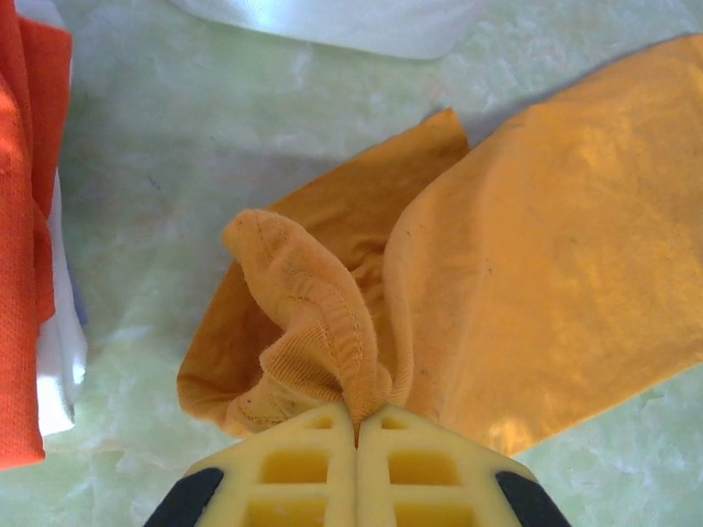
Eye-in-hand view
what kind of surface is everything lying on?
it's a pale green surface with a marbled look.
depth of the bunched cloth at (319, 328)
I need it in inches. Number only.
3.9
From the camera's point of view, how much farther is the spot at (626, 221) than the spot at (59, 363)? I need it in inches. Number only.
6.3
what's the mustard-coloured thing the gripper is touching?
it's a piece of cloth, maybe a garment, with a stitched ribbed edge.
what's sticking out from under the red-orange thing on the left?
some white fabric
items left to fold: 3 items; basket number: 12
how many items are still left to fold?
there are 3 items left to fold.
Length of the straight line joining the bunched cloth at (319, 328) and the spot at (59, 363)? I need it in inches. Number only.
6.0
which one closer to camera, the spot at (694, 268) or the spot at (476, 392)?
spot at (476, 392)
